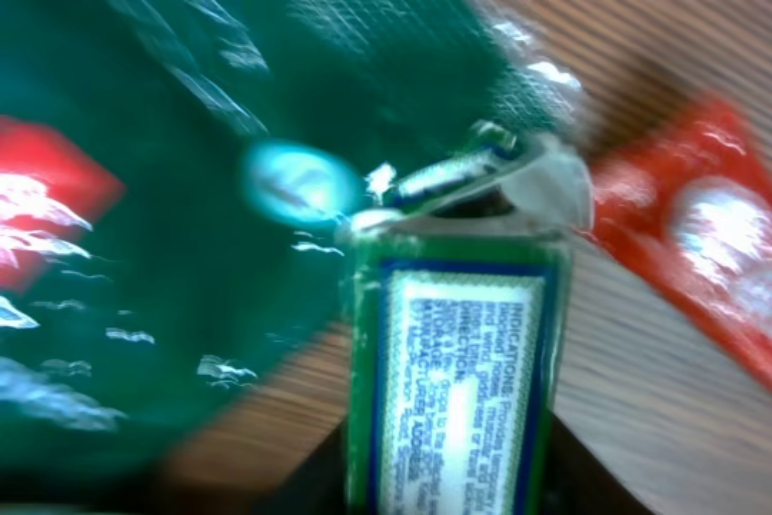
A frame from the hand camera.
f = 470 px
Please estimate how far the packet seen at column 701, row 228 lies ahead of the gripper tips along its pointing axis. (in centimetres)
It's 1.8 centimetres.
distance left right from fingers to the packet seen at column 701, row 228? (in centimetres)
Roughly 5.1 centimetres right.
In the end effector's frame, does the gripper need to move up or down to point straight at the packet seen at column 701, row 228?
It's up.
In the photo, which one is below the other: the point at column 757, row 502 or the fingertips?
In the photo, the point at column 757, row 502 is below the fingertips.
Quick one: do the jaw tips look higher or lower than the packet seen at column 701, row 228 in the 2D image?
In the 2D image, the jaw tips appear lower than the packet seen at column 701, row 228.
